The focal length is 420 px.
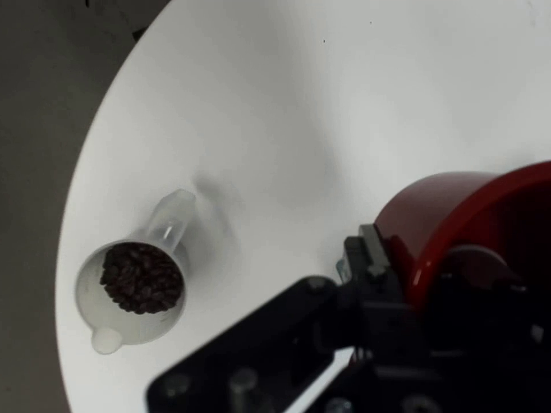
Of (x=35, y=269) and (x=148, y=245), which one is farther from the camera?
(x=35, y=269)

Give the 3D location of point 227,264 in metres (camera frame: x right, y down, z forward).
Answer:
(-0.047, 0.058, 0.424)

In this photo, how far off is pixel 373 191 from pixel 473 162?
11.0cm

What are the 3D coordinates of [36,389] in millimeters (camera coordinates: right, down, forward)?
(-634, 488, 1172)

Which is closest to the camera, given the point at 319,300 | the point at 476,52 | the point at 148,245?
the point at 319,300

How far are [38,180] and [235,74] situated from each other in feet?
2.95

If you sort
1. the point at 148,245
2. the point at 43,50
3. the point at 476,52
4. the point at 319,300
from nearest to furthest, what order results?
the point at 319,300, the point at 148,245, the point at 476,52, the point at 43,50

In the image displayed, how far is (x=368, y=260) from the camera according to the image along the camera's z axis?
14.2 cm

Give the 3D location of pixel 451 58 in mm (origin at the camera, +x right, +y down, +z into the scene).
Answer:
(176, -147, 409)

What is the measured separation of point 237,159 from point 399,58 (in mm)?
187

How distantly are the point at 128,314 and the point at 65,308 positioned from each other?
0.09 meters

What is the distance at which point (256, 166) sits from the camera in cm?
41.3

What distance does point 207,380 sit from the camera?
0.291 ft

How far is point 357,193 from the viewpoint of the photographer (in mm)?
422

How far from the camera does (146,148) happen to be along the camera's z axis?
0.41 meters

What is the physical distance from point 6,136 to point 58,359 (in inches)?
23.30

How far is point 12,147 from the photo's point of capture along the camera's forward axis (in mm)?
1092

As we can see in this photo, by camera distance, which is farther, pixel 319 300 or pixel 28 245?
pixel 28 245

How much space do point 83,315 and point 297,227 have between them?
0.20 m

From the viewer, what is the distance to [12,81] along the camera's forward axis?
42.32 inches

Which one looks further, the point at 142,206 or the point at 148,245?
the point at 142,206

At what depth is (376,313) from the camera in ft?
0.33

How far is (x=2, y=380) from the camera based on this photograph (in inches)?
45.76
